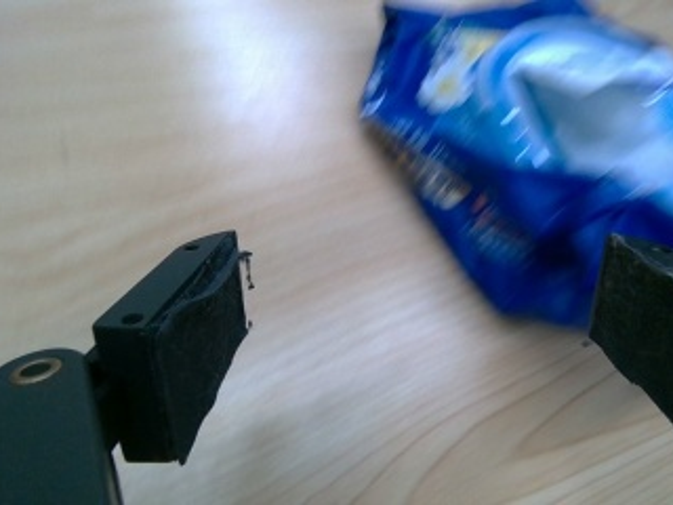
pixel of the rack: Not found.
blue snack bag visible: Yes.
